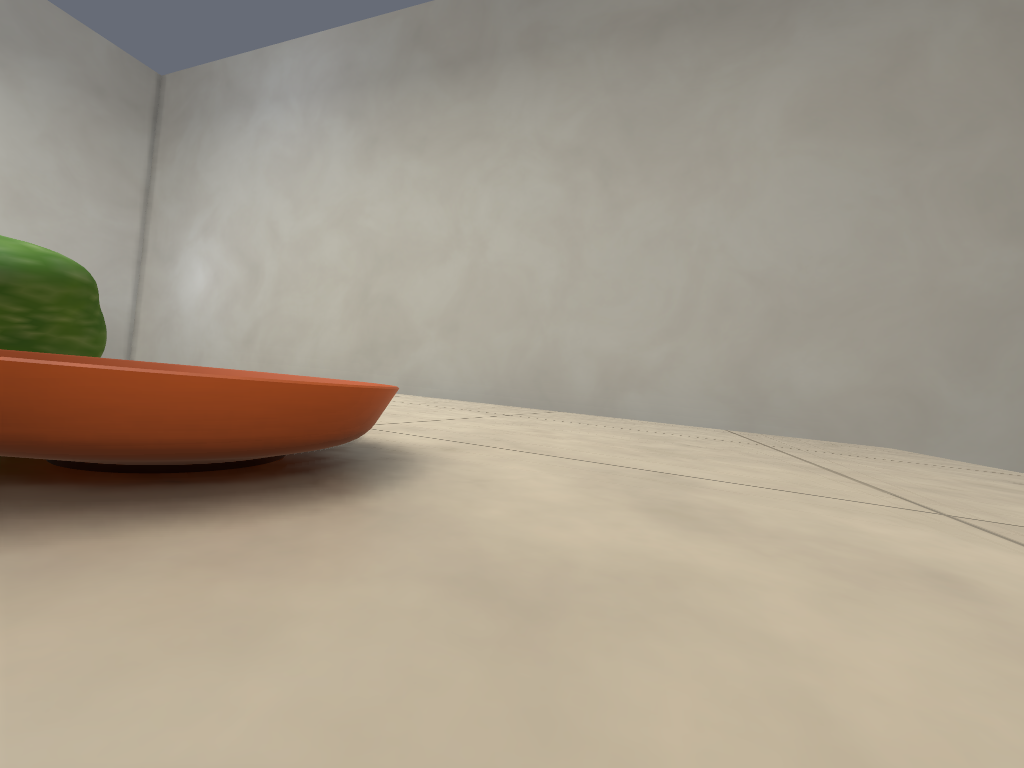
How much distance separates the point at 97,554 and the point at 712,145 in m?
1.809

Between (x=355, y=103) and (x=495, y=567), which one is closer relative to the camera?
(x=495, y=567)

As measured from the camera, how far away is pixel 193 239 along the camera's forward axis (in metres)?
2.387

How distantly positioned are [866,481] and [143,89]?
3.835 meters

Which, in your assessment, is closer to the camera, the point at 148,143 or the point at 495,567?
the point at 495,567

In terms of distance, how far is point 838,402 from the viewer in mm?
1287

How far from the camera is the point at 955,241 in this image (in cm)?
120.8

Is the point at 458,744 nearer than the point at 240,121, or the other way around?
the point at 458,744

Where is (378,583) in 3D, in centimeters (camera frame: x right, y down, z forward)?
(-3.6, 5.4, 11.1)

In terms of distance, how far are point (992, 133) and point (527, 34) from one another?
161.8 centimetres

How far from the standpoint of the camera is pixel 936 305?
47.88 inches

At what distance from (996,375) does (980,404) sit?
91 millimetres

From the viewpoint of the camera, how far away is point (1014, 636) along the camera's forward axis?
4.55 inches

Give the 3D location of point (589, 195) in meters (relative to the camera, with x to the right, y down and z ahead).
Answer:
(0.303, -0.737, 1.592)

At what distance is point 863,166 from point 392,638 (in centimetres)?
182.1

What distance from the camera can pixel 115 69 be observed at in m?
2.360

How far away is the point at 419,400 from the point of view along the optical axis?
121.3cm

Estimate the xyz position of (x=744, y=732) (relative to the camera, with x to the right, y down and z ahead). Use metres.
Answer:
(0.041, 0.061, 0.072)

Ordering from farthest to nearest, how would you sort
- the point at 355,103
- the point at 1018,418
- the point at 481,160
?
the point at 355,103 > the point at 481,160 > the point at 1018,418

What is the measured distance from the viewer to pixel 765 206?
138.3 centimetres

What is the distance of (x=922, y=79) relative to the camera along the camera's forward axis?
1.253 metres

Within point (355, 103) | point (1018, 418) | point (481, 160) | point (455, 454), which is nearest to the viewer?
point (455, 454)

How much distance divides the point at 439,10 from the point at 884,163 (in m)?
1.914
